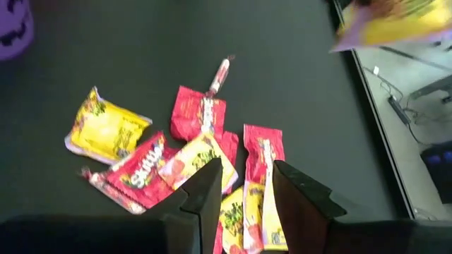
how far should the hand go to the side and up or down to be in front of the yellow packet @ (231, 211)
left: 0.007 meters / down: 0.140 meters

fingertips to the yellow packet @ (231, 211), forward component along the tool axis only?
0.132 meters

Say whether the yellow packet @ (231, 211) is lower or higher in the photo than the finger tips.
lower

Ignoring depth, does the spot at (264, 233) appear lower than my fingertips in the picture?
yes

